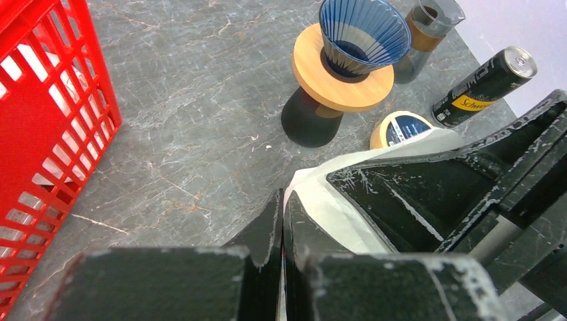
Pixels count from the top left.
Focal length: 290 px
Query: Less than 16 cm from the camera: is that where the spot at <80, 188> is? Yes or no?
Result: No
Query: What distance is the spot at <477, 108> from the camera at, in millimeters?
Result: ~448 mm
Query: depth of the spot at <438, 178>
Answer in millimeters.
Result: ~147 mm
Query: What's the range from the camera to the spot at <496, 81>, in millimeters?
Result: ~400 mm
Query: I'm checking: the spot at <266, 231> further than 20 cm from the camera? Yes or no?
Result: No
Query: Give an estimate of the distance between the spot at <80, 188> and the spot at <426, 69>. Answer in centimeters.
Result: ~59.9 cm
